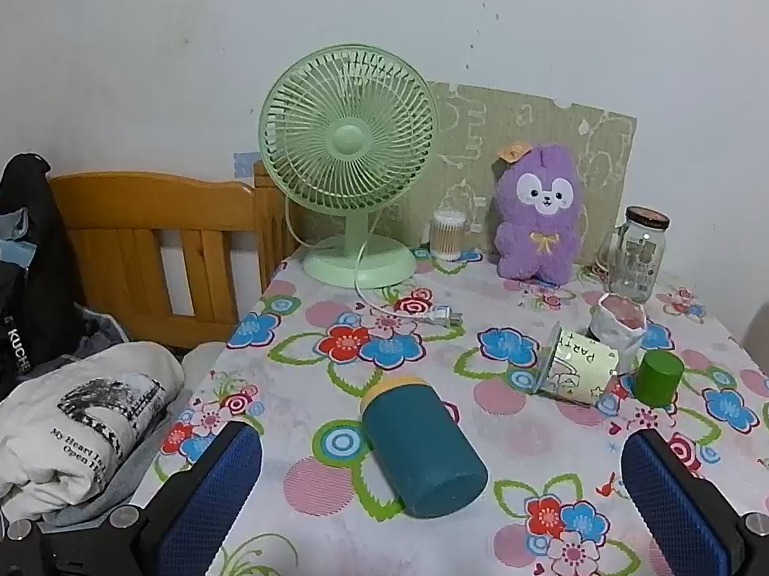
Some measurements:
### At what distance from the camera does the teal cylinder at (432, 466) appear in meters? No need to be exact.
0.28 meters

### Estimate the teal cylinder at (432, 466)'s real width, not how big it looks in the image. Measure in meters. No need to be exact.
0.06 meters

